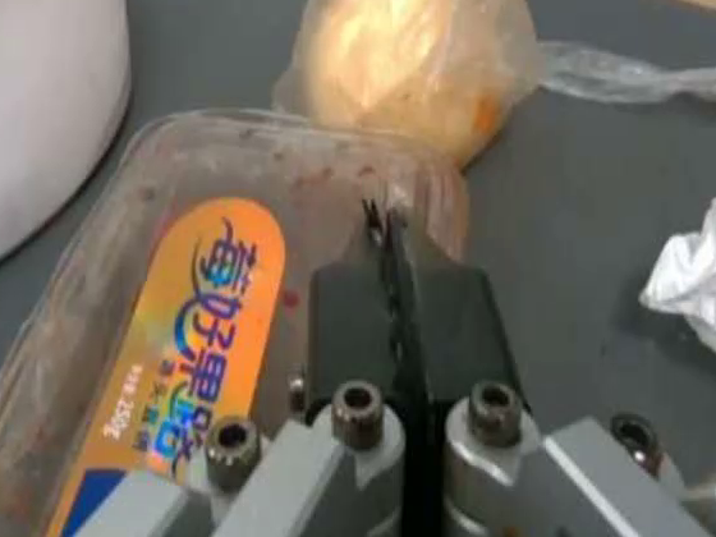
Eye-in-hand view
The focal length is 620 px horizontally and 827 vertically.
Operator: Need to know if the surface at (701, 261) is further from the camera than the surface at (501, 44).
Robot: No
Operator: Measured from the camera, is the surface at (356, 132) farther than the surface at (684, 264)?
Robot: Yes
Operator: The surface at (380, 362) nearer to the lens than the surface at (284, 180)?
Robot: Yes
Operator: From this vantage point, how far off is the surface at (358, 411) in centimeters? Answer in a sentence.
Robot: The camera sees the surface at (358, 411) at a depth of 9.1 centimeters.
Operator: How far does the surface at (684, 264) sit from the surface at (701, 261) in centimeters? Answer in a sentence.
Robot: The surface at (701, 261) and the surface at (684, 264) are 0.4 centimeters apart.
